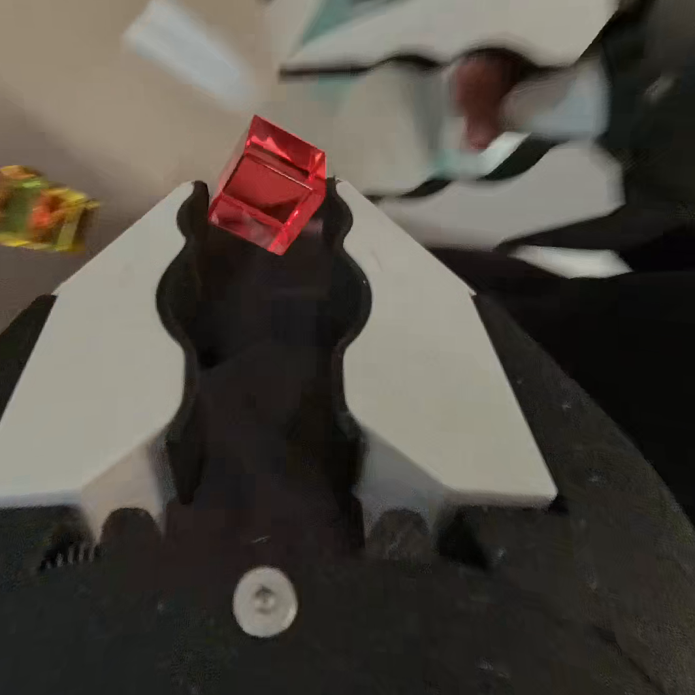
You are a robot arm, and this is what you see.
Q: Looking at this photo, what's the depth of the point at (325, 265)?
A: 34.9 centimetres
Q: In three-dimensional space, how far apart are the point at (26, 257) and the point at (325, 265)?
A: 18.3 centimetres
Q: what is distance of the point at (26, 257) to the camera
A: 26.9 centimetres
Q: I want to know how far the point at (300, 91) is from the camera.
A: 154.7 centimetres
